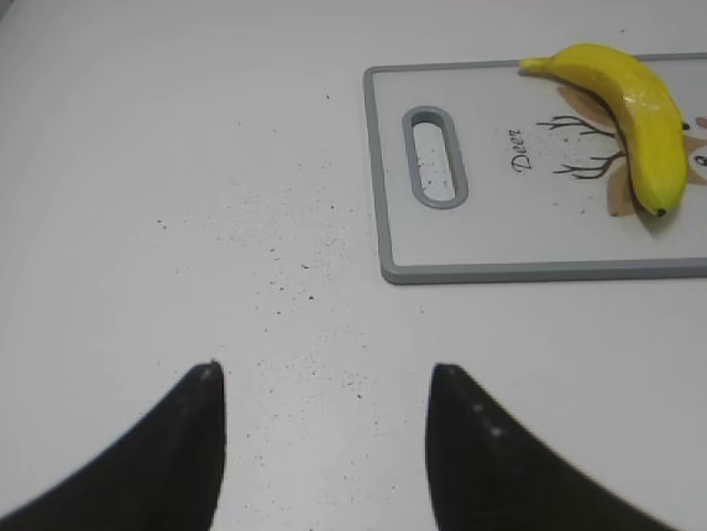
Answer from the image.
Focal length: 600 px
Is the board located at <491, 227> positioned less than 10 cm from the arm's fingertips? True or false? false
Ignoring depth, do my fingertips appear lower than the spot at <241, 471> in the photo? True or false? false
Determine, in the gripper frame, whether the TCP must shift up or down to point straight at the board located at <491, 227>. down
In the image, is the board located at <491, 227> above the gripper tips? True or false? true
